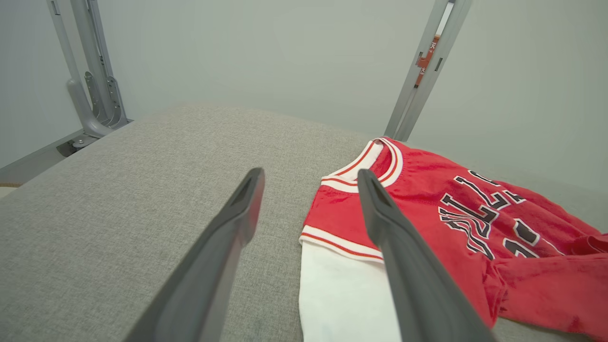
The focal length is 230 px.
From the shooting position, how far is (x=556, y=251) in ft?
0.74

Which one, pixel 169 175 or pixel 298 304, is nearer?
pixel 298 304

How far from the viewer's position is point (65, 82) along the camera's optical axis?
0.67 metres

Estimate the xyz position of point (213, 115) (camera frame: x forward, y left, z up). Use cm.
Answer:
(40.4, 15.5, 8.4)

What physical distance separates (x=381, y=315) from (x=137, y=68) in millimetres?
961

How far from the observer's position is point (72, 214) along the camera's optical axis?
0.21 metres

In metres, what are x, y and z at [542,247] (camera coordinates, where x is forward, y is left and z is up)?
(0.232, -0.254, -0.089)

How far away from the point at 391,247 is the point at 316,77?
68.3cm

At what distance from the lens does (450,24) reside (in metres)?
0.56

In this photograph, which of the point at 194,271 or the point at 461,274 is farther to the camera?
the point at 461,274

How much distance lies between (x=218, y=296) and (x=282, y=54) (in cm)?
70.7

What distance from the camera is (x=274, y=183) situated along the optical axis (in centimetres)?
27.2

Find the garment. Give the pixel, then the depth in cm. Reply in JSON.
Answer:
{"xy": [427, 199], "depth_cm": 27.7}

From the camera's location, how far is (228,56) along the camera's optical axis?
700 mm

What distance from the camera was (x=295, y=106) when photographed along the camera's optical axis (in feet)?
2.46

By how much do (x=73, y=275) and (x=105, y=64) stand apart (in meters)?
0.89

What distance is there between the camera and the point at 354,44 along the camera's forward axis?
62.9 cm

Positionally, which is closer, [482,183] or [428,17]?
[482,183]
